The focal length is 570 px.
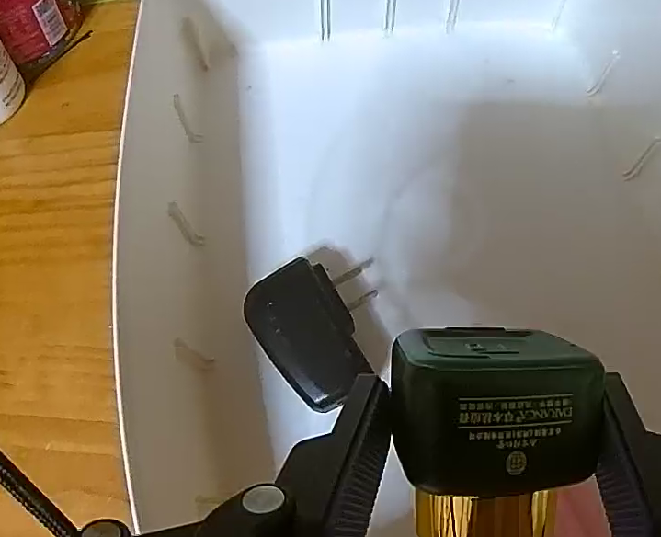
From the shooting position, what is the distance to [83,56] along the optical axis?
1.069ft

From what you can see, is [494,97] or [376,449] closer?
[376,449]

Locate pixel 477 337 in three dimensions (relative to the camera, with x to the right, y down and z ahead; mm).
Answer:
(30, 14, 112)

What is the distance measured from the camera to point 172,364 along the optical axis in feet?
0.654

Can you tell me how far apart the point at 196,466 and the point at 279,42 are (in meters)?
0.230

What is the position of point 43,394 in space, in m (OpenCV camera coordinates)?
(-0.141, 0.059, 0.243)

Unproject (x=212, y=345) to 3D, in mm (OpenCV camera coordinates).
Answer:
(-52, 33, 241)

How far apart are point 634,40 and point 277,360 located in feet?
0.753

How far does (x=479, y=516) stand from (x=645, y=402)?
0.560ft

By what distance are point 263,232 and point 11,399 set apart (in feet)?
0.505

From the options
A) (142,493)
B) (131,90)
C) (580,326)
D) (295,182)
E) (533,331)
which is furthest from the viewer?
(295,182)

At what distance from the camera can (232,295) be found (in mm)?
254

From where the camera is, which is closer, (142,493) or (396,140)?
(142,493)

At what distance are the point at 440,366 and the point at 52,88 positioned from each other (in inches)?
12.81

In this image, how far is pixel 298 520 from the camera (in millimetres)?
79

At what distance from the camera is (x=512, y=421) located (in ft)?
0.291

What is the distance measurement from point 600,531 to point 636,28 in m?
0.239

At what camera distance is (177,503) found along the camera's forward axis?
0.166 meters

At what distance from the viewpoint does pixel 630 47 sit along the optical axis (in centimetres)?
24.5

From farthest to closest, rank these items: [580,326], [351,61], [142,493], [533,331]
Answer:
[351,61] > [580,326] > [142,493] > [533,331]

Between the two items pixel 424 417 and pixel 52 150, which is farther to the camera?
pixel 52 150

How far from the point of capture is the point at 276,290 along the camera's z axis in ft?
0.746

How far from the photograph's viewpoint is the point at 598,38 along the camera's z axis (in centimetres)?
27.3
